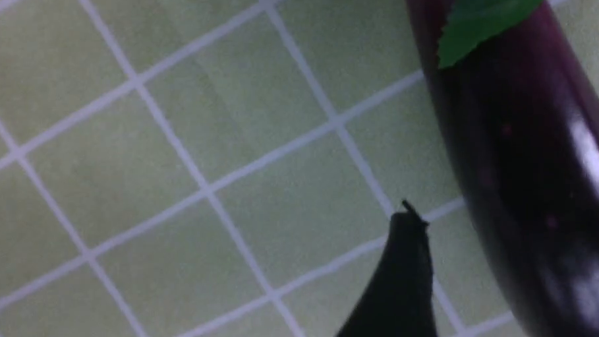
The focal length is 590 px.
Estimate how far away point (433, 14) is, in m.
0.131
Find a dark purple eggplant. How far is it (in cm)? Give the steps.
Location: (565, 222)
Endpoints: (445, 138), (585, 77)
Span in the image = sqrt((585 - 445)^2 + (138 - 77)^2) = 153 px
Physical span: about 3.4 cm
Distance = focal length * physical span / span in the image = 590 * 3.4 / 153 = 13.1 cm
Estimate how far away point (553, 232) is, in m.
0.128
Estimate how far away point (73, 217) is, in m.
0.190
